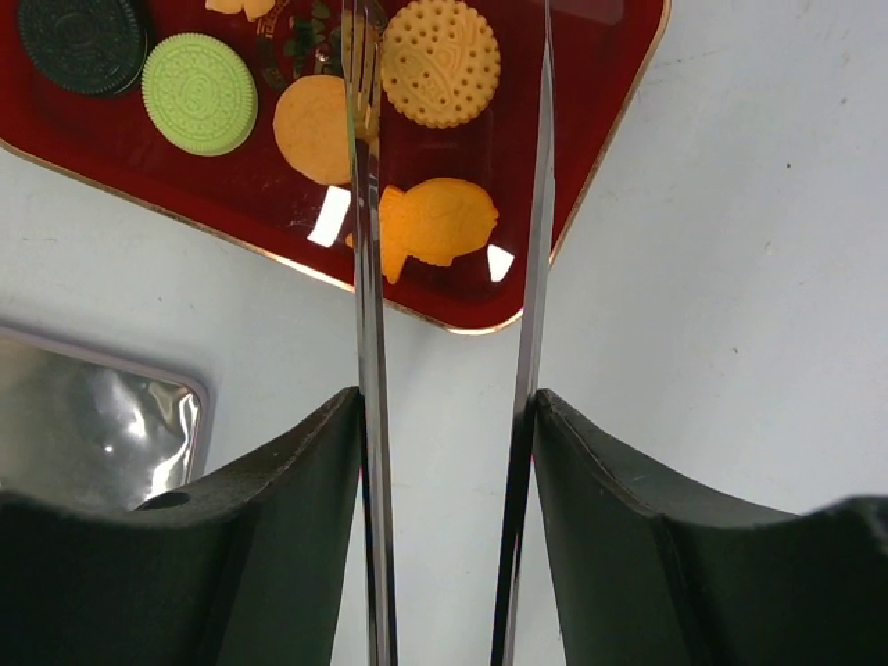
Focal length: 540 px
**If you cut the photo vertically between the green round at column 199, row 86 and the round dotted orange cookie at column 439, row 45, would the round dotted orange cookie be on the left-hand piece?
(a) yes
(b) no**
(b)

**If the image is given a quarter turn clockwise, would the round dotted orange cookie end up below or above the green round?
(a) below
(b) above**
(a)

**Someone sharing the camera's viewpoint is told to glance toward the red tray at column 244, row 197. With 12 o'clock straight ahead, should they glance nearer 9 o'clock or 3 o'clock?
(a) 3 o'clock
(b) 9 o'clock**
(b)

